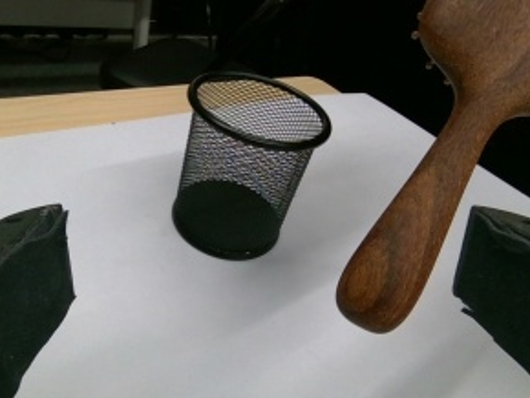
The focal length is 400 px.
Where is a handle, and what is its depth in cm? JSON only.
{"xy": [384, 278], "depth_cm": 14.8}
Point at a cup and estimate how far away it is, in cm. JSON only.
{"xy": [222, 205], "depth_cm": 24.9}
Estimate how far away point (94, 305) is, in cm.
22.5
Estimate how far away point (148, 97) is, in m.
0.459
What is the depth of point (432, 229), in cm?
15.0
